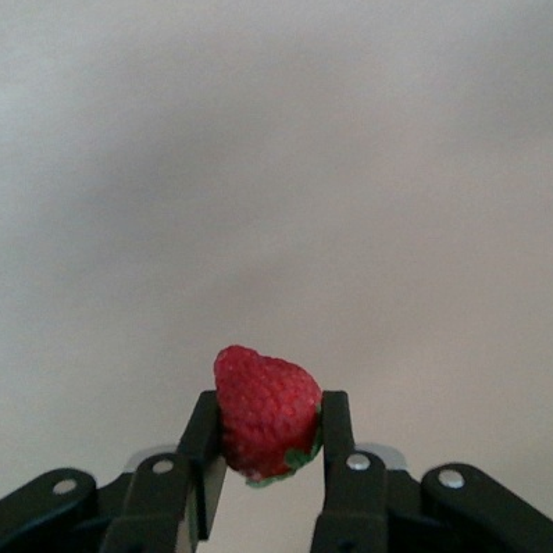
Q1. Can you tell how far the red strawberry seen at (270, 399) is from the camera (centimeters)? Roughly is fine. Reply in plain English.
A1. The z-distance from the camera to the red strawberry seen at (270, 399) is 14 cm.

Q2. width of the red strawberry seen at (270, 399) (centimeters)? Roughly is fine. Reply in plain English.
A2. Side to side, the width of the red strawberry seen at (270, 399) is about 3 cm.

